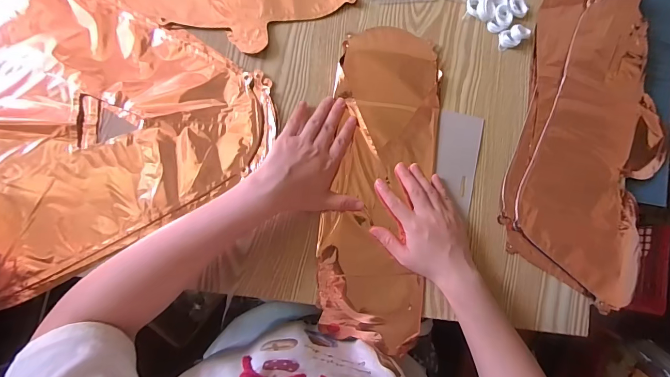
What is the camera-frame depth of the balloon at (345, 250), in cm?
43.9
